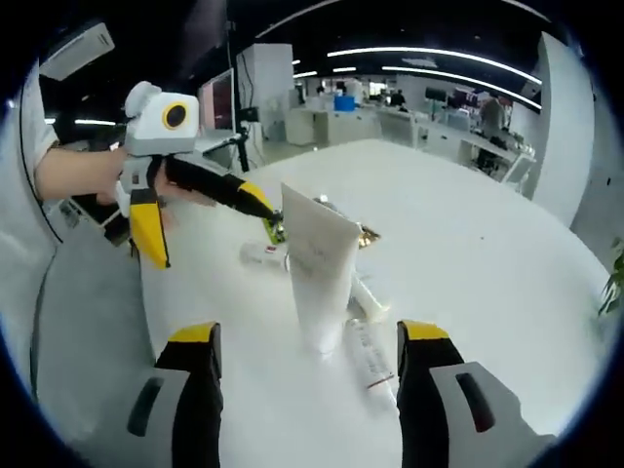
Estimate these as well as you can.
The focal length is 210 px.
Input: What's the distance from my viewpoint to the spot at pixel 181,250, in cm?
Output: 36.9 centimetres
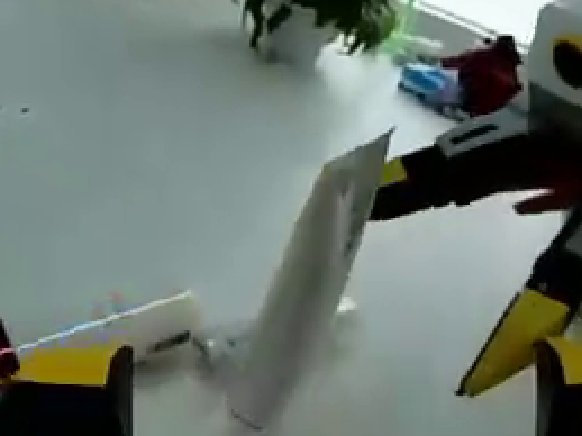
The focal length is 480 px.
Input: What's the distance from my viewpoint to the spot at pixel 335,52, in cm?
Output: 117.4 centimetres
